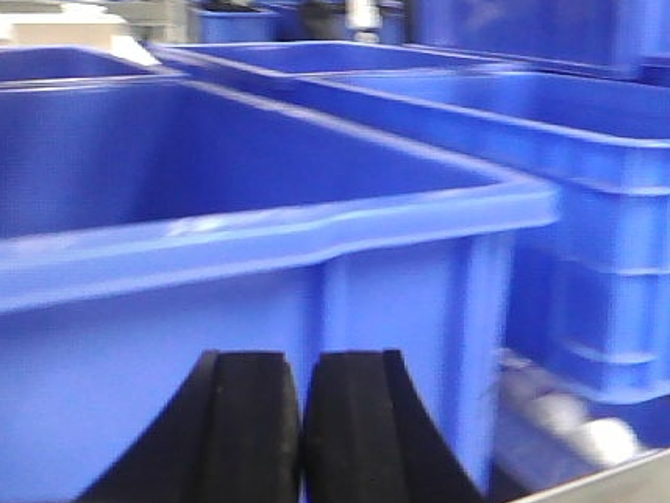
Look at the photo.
Prompt: Seen from the camera, which is farther off, the spot at (255, 291) or the steel rail at (653, 502)? Tell me briefly.
Response: My answer is the steel rail at (653, 502).

Prompt: Distance between the steel rail at (653, 502) and the blue bin at (150, 308) please
Answer in mm. Tell me briefly.
Response: Around 323 mm.

Prompt: How much further from the lens than the spot at (85, 330) is the spot at (458, 397) (mm)? Tell me briefly.
Response: Around 115 mm deeper.

Prompt: Given 400 mm, is the blue bin at (150, 308) nearer the camera than that? Answer yes or no.
Response: Yes

